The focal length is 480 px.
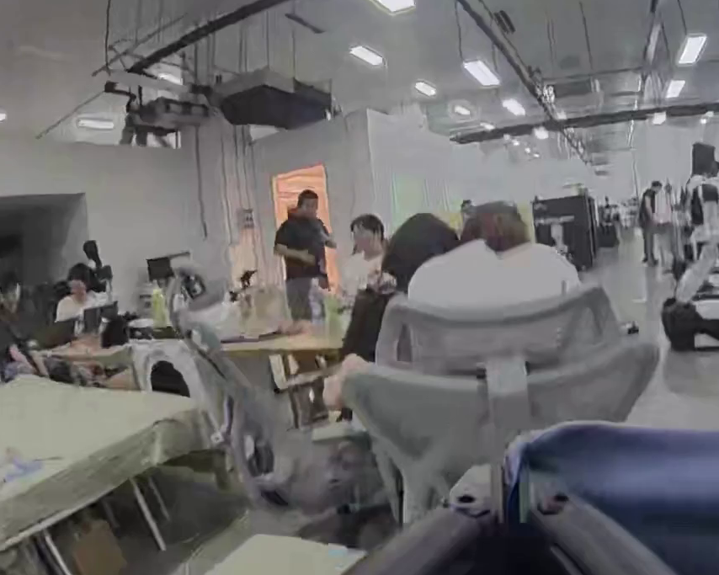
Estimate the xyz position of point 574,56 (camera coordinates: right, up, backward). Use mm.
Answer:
(3331, 3844, -6680)

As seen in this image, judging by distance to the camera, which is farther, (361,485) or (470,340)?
(361,485)

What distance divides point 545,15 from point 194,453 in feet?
24.76

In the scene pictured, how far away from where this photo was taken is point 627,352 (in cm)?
63.5

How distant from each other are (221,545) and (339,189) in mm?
5659

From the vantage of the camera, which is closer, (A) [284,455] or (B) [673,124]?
(A) [284,455]

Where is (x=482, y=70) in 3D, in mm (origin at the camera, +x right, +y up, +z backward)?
(1715, 3290, -6570)

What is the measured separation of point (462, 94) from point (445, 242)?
6.82m

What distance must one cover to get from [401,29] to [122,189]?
4.69 metres

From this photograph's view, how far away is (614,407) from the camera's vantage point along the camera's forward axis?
700mm

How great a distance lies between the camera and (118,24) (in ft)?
18.91

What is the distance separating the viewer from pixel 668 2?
16.072ft

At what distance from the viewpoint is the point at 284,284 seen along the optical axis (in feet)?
7.40

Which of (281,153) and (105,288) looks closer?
(105,288)

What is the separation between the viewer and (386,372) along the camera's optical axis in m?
0.71

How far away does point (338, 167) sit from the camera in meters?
6.79

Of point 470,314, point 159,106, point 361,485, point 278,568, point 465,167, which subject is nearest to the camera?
point 470,314

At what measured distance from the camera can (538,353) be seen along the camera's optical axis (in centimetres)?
64.5

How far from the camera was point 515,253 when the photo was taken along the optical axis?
1.10 metres

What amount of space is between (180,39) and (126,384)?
13.175 feet

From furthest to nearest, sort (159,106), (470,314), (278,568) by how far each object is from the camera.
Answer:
(159,106) → (278,568) → (470,314)

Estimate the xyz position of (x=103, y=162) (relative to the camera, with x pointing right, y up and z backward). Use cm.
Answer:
(-369.7, 164.9, -618.1)

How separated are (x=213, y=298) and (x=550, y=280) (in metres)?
0.87
